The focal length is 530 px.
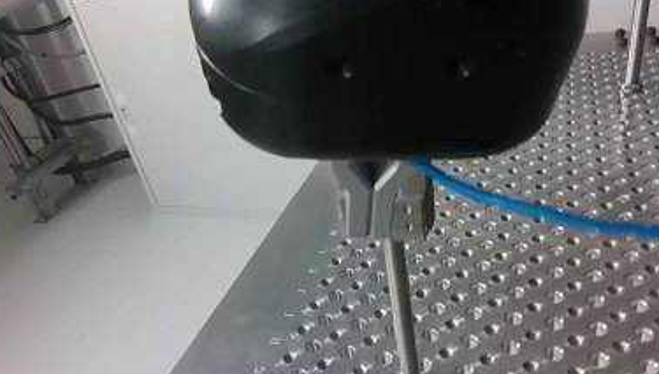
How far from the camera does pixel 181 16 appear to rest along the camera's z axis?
133.9 centimetres

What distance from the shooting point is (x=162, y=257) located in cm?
157.0

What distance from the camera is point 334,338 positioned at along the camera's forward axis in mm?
296

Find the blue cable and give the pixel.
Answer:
(547, 215)

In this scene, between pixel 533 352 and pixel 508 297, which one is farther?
pixel 508 297

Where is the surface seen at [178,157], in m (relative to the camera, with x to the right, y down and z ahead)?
(-0.458, -0.090, 1.620)

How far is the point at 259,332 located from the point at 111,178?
6.356 ft

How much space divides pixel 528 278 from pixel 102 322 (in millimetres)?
1320

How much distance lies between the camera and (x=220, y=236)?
5.261 ft

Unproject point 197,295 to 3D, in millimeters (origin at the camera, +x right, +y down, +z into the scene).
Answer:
(-346, 286, 1397)

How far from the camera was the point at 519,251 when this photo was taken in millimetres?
333

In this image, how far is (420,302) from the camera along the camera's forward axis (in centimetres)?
30.5

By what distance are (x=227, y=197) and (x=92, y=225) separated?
1.678ft

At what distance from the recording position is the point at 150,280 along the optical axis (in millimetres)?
1490

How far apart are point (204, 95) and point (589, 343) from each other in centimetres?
132.2

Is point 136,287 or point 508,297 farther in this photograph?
point 136,287

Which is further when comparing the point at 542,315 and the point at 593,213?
the point at 593,213

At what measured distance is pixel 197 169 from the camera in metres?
1.622
